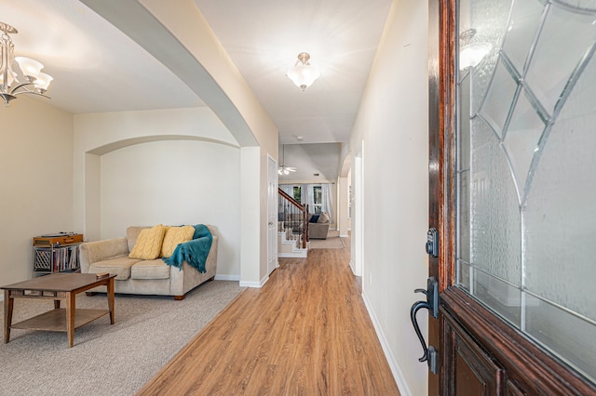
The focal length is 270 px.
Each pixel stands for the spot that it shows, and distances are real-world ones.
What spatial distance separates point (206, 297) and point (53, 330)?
1.59 m

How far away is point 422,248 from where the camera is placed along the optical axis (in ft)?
4.55

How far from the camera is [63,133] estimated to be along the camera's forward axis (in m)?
4.31

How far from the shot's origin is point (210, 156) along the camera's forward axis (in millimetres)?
4699

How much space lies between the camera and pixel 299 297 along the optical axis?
358 cm

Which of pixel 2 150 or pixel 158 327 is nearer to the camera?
pixel 158 327

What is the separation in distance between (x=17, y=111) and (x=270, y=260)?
4257 mm

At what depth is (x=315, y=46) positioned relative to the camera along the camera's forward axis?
2.59 metres

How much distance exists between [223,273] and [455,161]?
4454mm

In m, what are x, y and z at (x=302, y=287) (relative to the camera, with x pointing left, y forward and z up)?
(-0.06, 3.98, -1.35)

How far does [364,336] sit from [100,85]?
4.33 m

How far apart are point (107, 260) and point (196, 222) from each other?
1375mm

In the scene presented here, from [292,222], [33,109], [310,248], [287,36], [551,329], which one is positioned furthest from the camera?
[292,222]

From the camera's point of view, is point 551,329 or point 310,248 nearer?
point 551,329

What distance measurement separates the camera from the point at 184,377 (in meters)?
1.90

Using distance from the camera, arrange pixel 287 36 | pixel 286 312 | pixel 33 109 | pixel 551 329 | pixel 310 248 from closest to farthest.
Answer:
pixel 551 329
pixel 287 36
pixel 286 312
pixel 33 109
pixel 310 248

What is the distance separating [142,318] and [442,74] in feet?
11.5

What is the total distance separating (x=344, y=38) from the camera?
8.07 ft

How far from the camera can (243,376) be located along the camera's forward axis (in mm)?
1932

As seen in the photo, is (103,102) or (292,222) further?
(292,222)

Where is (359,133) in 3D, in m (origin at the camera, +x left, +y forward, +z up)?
(-0.92, 3.93, 0.96)

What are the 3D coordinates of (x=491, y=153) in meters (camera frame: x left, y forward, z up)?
(-0.48, 0.66, 0.11)

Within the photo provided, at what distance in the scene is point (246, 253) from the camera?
4.06 m
